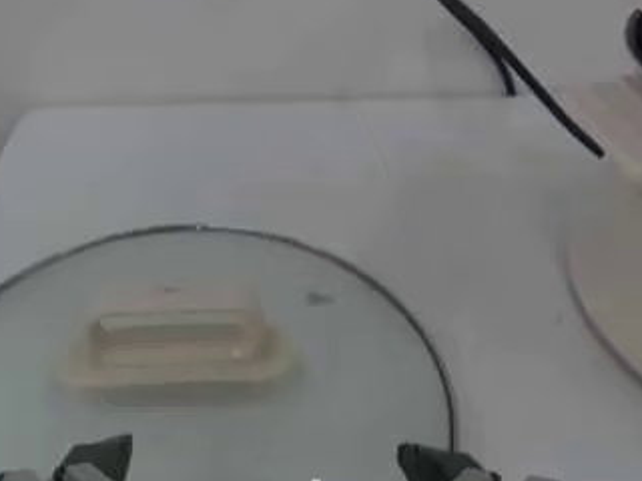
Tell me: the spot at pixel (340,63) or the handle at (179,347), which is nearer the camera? The handle at (179,347)
